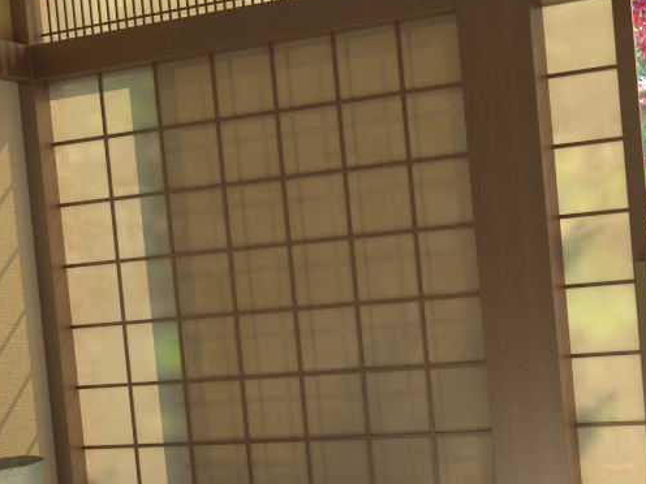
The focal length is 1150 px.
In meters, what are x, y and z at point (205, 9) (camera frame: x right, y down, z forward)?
(-0.45, -0.89, 4.54)

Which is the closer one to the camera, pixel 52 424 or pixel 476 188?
pixel 476 188

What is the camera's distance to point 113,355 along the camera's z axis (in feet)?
15.5

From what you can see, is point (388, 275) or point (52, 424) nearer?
point (388, 275)

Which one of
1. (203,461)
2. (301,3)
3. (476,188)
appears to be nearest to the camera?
(476,188)

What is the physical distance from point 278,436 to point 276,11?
1598 millimetres

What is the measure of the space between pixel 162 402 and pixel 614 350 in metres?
1.80

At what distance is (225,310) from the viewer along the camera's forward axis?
4520 millimetres

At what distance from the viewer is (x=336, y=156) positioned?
4.32 metres

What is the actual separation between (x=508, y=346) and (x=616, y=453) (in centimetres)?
56

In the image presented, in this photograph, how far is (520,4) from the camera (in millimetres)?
3937

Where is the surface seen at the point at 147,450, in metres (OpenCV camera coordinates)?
(-0.71, 0.84, 4.67)

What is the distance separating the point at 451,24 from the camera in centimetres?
414

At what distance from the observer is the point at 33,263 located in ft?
15.6

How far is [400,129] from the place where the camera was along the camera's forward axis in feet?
13.8

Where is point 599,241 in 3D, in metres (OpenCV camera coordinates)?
(0.98, 0.00, 4.03)

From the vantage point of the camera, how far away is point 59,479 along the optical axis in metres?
4.74

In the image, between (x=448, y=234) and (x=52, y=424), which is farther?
(x=52, y=424)

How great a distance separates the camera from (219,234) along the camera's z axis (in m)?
4.53

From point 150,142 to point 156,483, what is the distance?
1.36 metres

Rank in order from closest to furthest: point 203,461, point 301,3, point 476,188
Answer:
1. point 476,188
2. point 301,3
3. point 203,461

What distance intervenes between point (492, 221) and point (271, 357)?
105 cm

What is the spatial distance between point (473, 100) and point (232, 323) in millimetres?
1288
